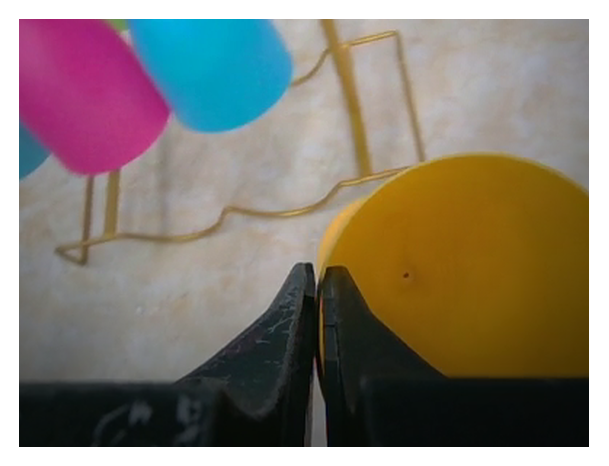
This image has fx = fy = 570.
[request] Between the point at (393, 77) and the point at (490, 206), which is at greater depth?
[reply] The point at (393, 77), it's more distant.
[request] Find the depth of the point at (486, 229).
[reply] 17.4 centimetres, roughly.
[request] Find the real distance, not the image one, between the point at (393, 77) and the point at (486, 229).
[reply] Around 41.0 centimetres.
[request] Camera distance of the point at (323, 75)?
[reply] Roughly 57.6 centimetres.
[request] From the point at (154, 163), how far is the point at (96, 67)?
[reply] They're about 27.5 centimetres apart.
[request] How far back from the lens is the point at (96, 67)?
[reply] Somewhere near 31.4 centimetres.
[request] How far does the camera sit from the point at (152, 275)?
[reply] 53.9 centimetres, roughly.
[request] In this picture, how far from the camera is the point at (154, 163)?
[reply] 58.7 centimetres, roughly.
